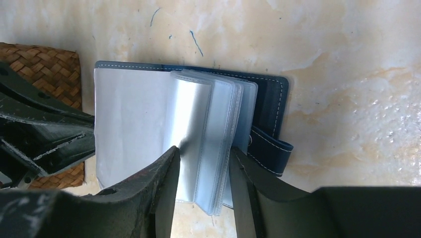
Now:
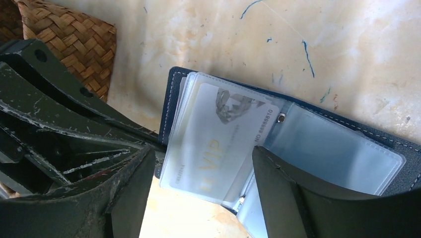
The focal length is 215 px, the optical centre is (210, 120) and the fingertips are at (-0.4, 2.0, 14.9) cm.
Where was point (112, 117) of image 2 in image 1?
[65, 111]
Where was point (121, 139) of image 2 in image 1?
[72, 124]
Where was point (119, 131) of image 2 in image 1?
[71, 118]
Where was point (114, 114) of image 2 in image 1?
[68, 109]
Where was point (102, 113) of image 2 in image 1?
[56, 108]
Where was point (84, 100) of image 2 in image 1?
[41, 100]
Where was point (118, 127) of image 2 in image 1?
[70, 116]
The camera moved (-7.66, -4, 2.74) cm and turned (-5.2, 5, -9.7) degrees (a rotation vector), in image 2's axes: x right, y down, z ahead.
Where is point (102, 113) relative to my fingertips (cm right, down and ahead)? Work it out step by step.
In image 1: (56, 108)
Lens distortion: small
Without the rotation = (56, 108) rotated by (5.2, -5, 9.7) degrees = (29, 57)
Parallax in x = 29 − 102 = -73 px
Pixels from centre = 29 − 210 = -181 px
Depth = (focal length × move right − pixels from centre × move ahead) ÷ parallax = (215 × (-7.66) − (-181) × 2.74) ÷ (-73) = (-1646.9 − (-495.94)) ÷ (-73) = -1150.96 ÷ (-73) = 15.8 cm
Right of the camera = (x − centre x) × depth ÷ focal length = (102 − 210) × 15.8 ÷ 215 = -7.9 cm
Down from the camera = (y − centre y) × depth ÷ focal length = (113 − 120) × 15.8 ÷ 215 = -0.5 cm
Offset = (right, down, depth) − fingertips = (-7.9, -0.5, 15.8) − (-0.4, 2.0, 14.9) = (-7.5, -2.5, 0.9) cm
Between the fingers? no
